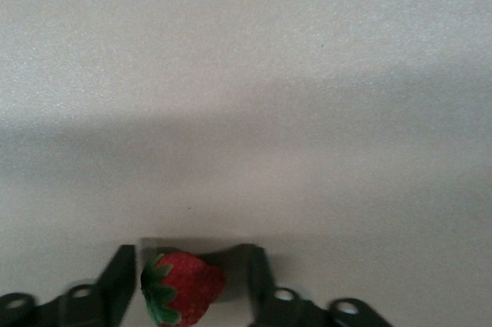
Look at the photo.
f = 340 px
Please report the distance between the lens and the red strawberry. 13.6 cm
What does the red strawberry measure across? 3.1 cm
